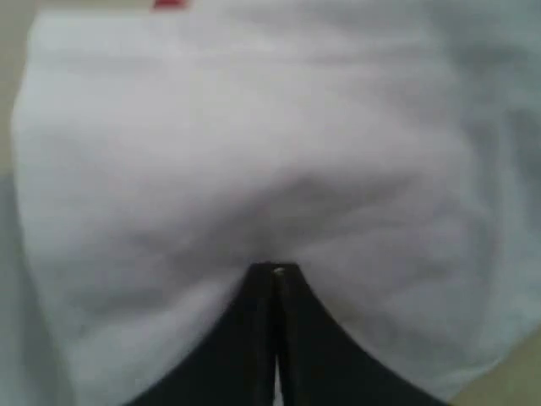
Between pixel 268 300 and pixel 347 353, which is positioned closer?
pixel 347 353

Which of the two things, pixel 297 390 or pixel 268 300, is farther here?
pixel 268 300

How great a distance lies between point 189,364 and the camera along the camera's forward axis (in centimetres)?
7.0

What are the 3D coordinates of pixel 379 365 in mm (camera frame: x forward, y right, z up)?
(69, 18, -30)

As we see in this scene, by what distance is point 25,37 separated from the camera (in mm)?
172

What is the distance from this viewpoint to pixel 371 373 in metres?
0.066

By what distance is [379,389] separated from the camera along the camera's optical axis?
61mm

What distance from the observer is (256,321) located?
85 millimetres

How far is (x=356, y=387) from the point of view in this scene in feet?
0.201

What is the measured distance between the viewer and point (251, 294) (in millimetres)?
96

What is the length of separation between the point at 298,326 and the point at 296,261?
0.053 meters

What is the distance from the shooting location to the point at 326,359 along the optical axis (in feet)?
0.233

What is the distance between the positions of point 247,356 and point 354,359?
0.018 m

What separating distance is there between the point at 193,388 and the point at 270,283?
0.042 m

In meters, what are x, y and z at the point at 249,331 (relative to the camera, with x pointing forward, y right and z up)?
(0.081, -0.004, -0.029)
